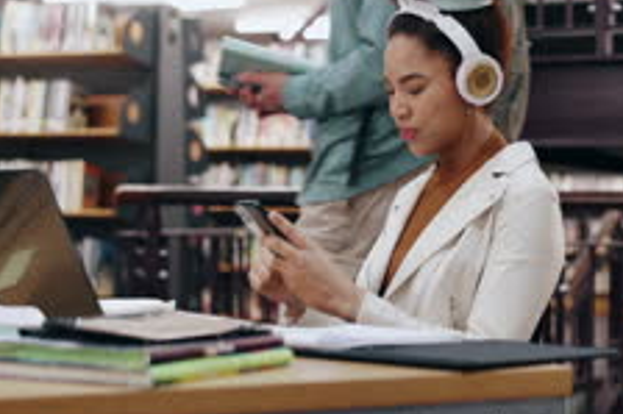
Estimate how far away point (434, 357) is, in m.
1.372
